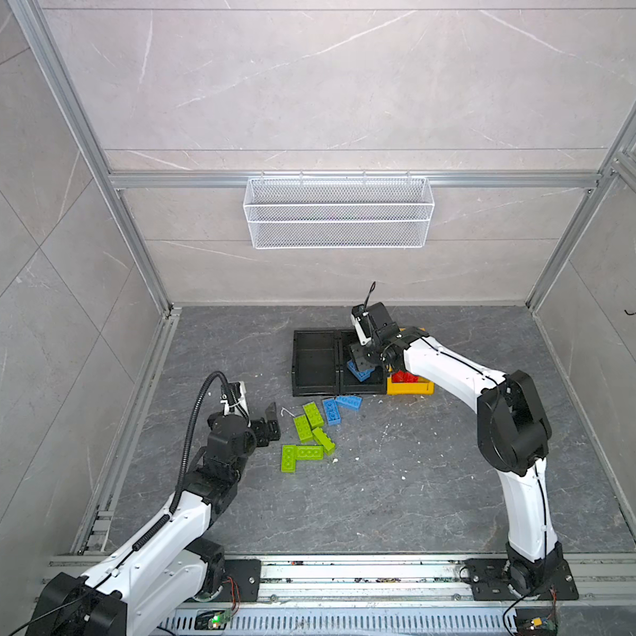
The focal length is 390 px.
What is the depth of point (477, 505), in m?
0.846
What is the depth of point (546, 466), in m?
0.596
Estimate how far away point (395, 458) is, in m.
0.915
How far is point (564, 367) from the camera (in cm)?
113.9
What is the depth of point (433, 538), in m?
0.802
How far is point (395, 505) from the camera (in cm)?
84.4
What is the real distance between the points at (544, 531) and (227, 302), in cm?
103.4
